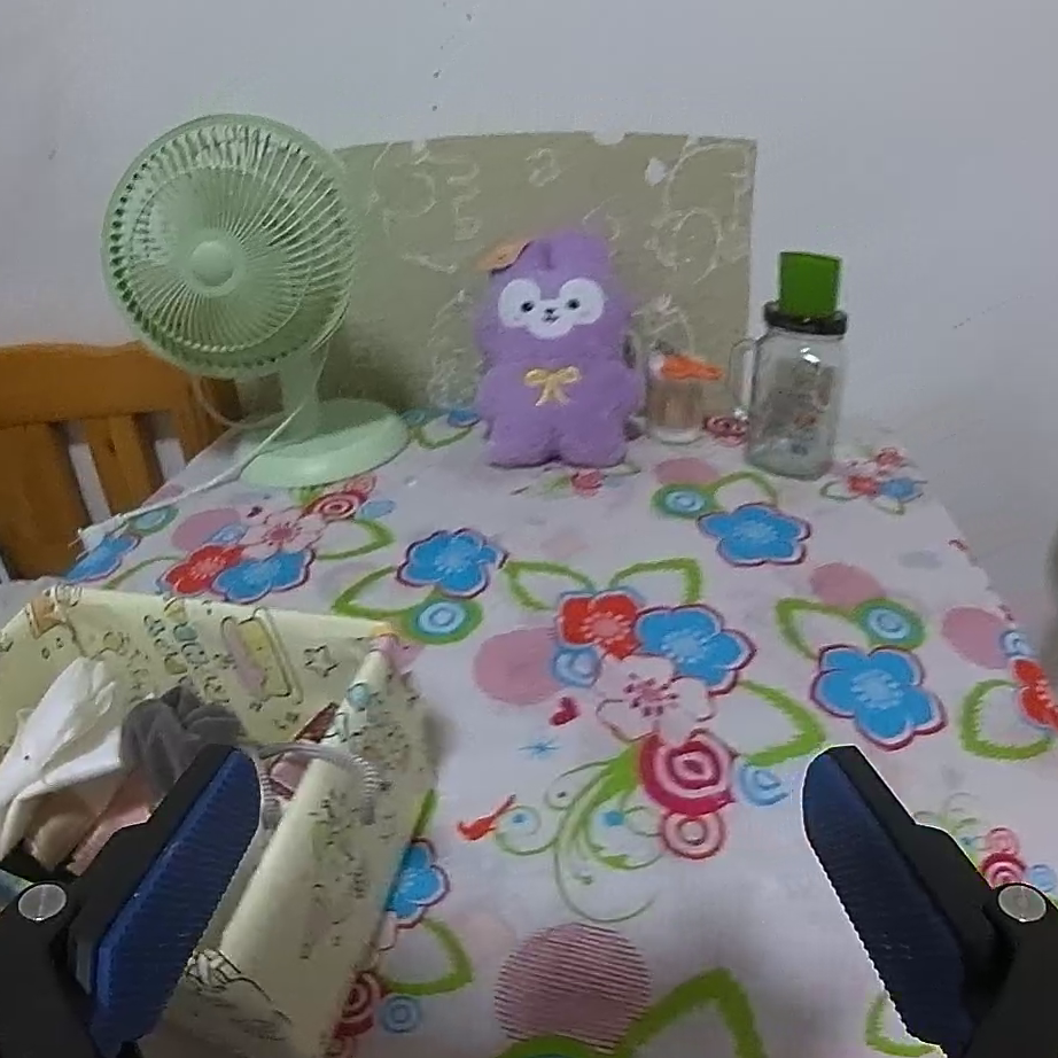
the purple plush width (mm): 123
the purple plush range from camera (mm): 571
